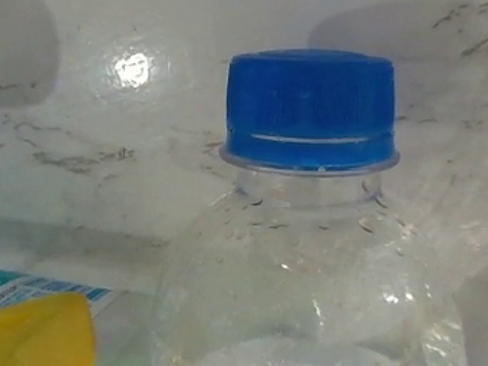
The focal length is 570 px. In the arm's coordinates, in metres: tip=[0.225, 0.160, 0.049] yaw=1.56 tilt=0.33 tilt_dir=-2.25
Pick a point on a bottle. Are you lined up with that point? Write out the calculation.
Bottle: at (302, 326)
Spot straight below the gripper: (300, 326)
Gap right in the picture ≈ 0.001 m
Gap up in the picture ≈ 0.000 m
Picture right, in the arm's axes = (cos(yaw), sin(yaw)) = (cos(1.56), sin(1.56)) = (0.011, 1.000)
Picture up, in the arm's axes = (-sin(yaw), cos(yaw)) = (-1.000, 0.011)
Move = gap right * picture right + gap up * picture up = 0.001 * (0.011, 1.000) + 0.000 * (-1.000, 0.011) = (0.000, 0.001) m
Target = tip + move = (0.225, 0.160) + (0.000, 0.001) = (0.225, 0.161) m
Distance to move = sqrt(0.000^2 + 0.001^2) = 0.001 m
Lined up (within 0.02 m)? 0.001 < 0.02, so yes
